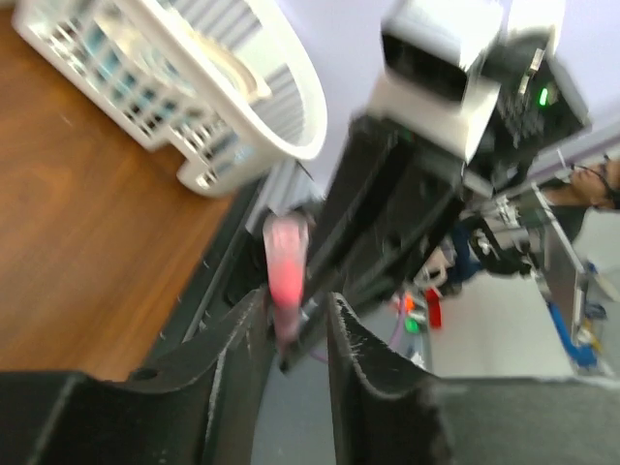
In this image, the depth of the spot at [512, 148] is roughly 22.3 centimeters.
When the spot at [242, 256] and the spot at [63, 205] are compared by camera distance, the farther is the spot at [242, 256].
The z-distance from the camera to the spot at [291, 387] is 49.1 centimeters.
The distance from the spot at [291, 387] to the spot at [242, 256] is 18.5 centimeters.
